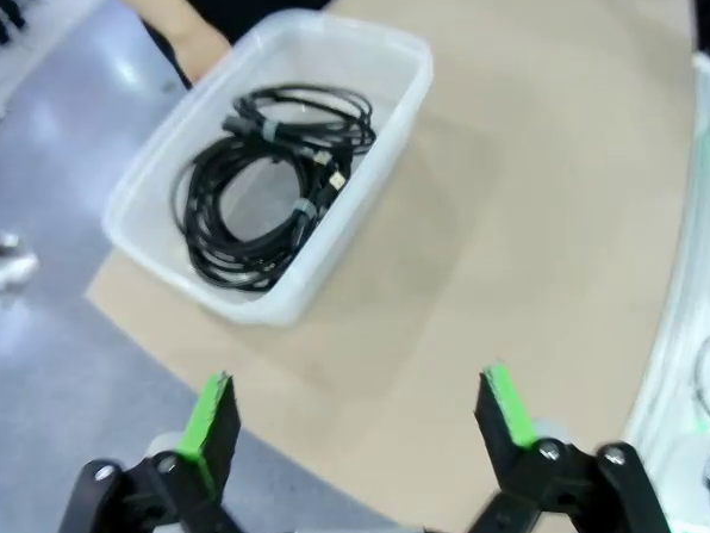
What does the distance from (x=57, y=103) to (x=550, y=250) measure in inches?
106.22

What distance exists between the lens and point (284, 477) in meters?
1.155

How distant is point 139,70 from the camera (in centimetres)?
197.7

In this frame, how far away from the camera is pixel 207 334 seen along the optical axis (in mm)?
425

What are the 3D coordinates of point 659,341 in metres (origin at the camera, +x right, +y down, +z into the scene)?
(0.440, 0.107, 0.509)

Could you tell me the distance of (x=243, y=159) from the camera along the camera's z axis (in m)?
0.440

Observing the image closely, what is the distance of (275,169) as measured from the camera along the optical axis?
48.6 cm

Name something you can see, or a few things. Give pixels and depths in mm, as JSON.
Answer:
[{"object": "coils", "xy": [269, 181], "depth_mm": 481}, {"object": "bin", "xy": [348, 203], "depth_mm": 344}]

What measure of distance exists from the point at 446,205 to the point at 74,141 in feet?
7.110

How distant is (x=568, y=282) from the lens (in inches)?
16.18

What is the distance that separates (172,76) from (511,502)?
230.1cm

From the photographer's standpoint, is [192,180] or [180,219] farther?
[180,219]

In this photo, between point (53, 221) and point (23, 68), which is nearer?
point (53, 221)

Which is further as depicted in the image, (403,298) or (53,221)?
(53,221)

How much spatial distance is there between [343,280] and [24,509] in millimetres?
1822

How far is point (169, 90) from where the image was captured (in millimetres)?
1876

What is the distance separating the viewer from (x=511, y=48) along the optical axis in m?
0.547

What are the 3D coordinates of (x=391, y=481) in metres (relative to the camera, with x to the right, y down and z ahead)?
(0.032, 0.193, 0.356)
